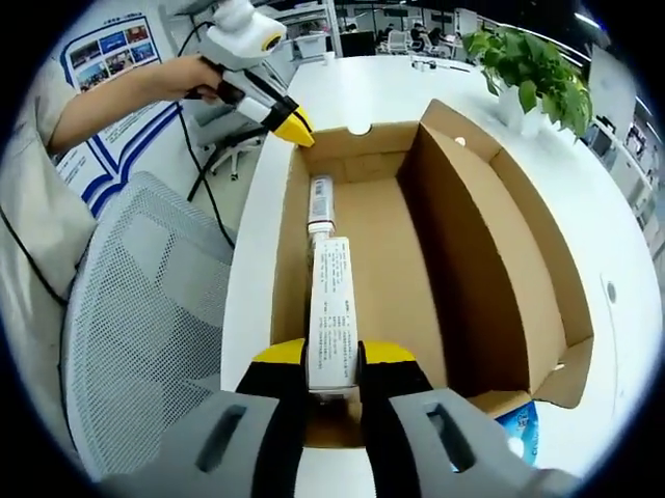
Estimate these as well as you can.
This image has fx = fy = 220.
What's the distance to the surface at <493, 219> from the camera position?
Roughly 143 millimetres from the viewpoint.
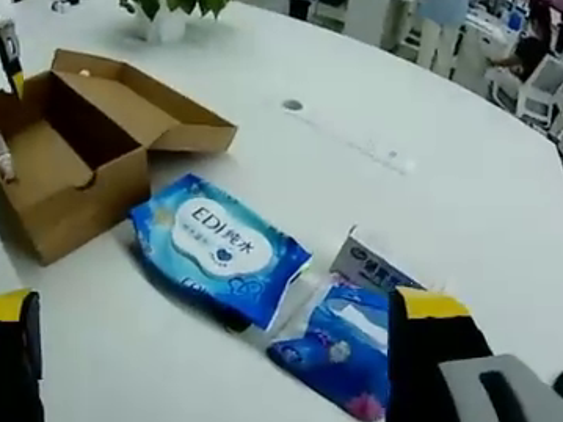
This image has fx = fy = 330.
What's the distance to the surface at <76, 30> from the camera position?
Roughly 768 millimetres from the viewpoint.
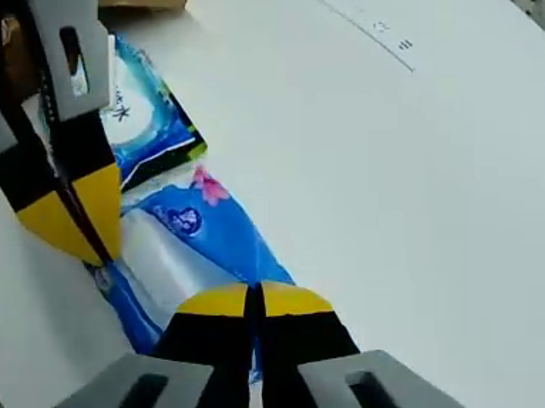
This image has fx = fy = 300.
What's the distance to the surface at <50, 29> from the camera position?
Roughly 69 millimetres from the viewpoint.
